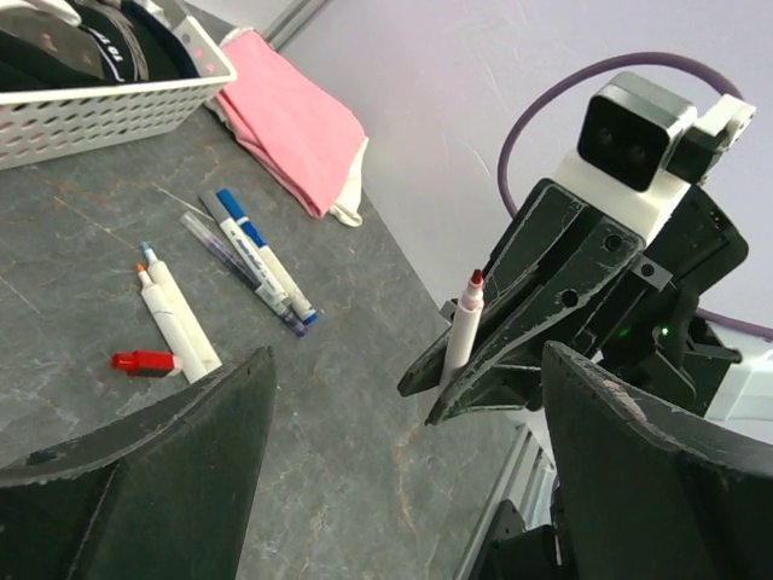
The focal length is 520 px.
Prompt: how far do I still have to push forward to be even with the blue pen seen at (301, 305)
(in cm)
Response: 20.8cm.

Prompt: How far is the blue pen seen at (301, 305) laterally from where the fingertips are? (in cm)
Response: Left 9.7cm.

